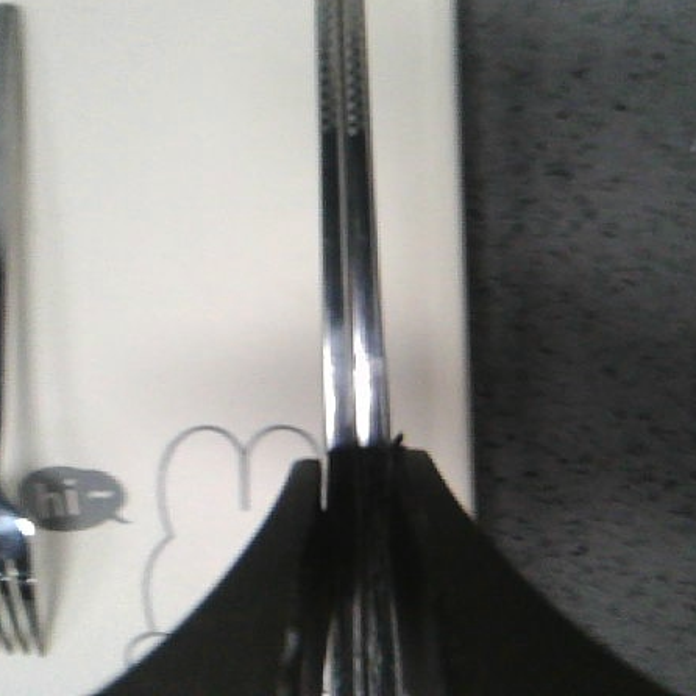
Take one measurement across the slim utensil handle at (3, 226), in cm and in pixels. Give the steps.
Physical span ≈ 12.2 cm
Edges: (3, 5), (3, 425)
Span in the image = 425 - 5 = 420 px
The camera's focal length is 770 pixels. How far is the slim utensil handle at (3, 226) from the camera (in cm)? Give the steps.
Depth = focal length × physical span / span in the image = 770 × 12.2 / 420 = 22.4 cm
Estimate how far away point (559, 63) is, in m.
0.213
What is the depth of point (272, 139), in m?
0.218
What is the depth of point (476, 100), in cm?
21.5
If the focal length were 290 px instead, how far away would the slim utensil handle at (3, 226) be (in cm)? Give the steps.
Depth = focal length × physical span / span in the image = 290 × 12.2 / 420 = 8.4 cm
